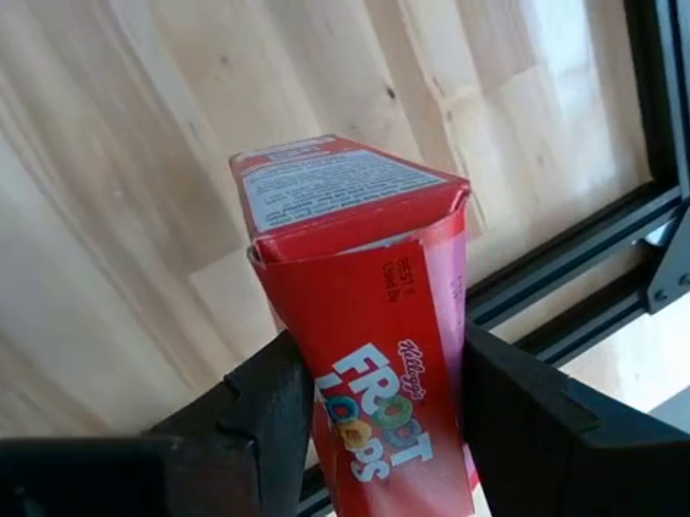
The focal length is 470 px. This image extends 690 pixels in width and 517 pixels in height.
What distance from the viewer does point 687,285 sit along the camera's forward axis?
1.019ft

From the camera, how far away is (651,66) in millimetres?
265

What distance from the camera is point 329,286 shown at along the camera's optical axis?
0.08m

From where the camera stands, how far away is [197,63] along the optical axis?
0.20 m

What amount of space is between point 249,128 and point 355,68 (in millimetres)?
59

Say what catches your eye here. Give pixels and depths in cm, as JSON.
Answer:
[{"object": "red box", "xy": [371, 345], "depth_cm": 8.3}]

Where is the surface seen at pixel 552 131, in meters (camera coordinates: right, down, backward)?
(0.120, -0.074, -0.269)

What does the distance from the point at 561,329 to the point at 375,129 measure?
178 mm

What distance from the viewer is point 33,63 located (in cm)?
18.6

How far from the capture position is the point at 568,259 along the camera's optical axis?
280 millimetres

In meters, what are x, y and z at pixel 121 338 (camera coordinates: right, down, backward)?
(-0.111, 0.040, -0.230)

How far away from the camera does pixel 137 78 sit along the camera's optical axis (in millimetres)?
199

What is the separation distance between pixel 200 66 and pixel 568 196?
0.22 m

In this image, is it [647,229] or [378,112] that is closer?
[378,112]

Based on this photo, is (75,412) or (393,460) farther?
(75,412)

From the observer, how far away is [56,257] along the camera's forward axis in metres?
0.21

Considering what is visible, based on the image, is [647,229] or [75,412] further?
[647,229]
